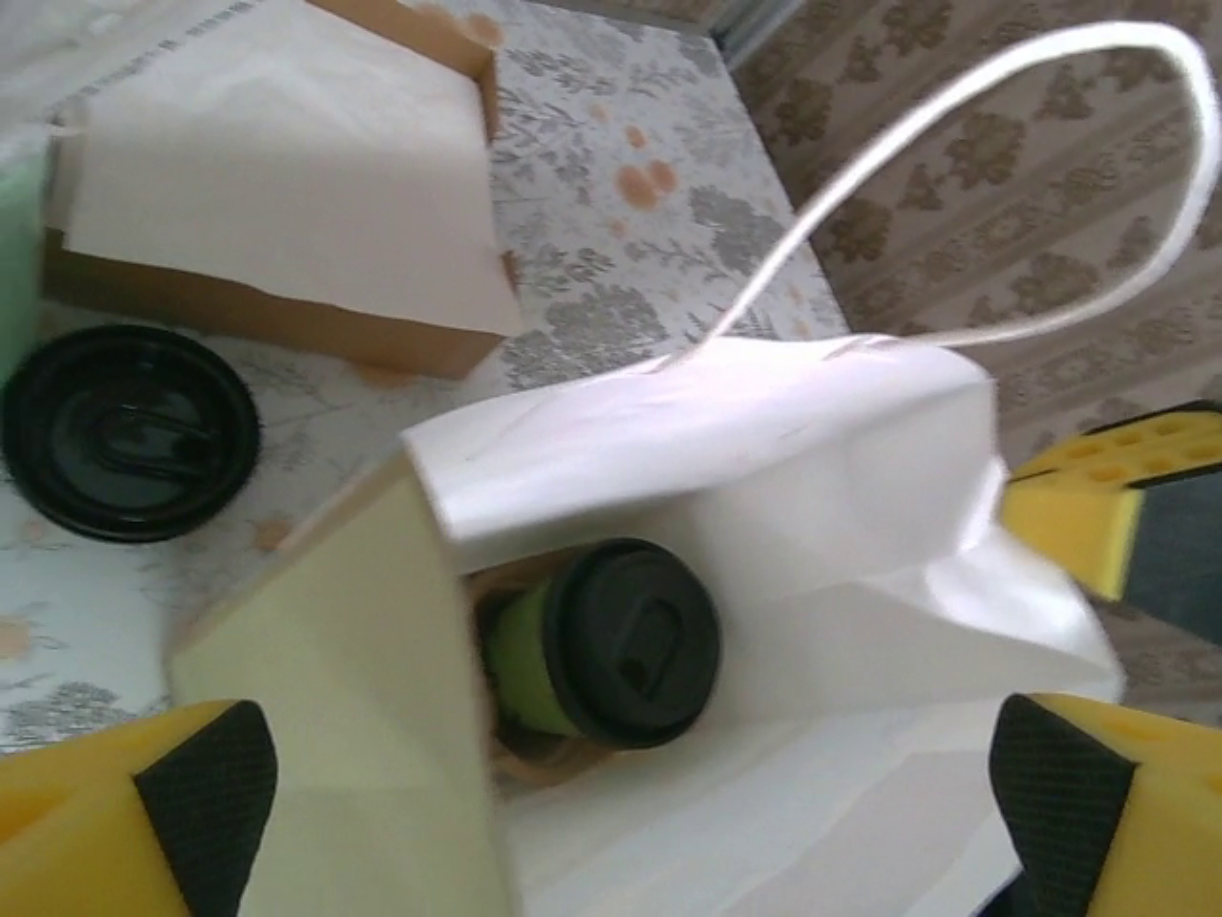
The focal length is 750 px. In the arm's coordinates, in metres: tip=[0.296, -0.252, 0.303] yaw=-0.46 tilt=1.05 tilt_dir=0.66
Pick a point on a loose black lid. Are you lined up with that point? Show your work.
Loose black lid: at (125, 430)
Where the gripper would land if lowered straight down: (208, 791)
Gap right in the picture ≈ -0.064 m
Gap up in the picture ≈ 0.137 m
Picture right, in the arm's axes = (cos(yaw), sin(yaw)) = (cos(-0.46), sin(-0.46)) = (0.896, -0.444)
Picture up, in the arm's axes = (-sin(yaw), cos(yaw)) = (0.444, 0.896)
Move = gap right * picture right + gap up * picture up = -0.064 * (0.896, -0.444) + 0.137 * (0.444, 0.896) = (0.003, 0.151) m
Goal = tip + move = (0.296, -0.252) + (0.003, 0.151) = (0.299, -0.101) m
Distance to move = sqrt(0.003^2 + 0.151^2) = 0.151 m
Lined up (within 0.02 m)? 0.151 >= 0.02, so no
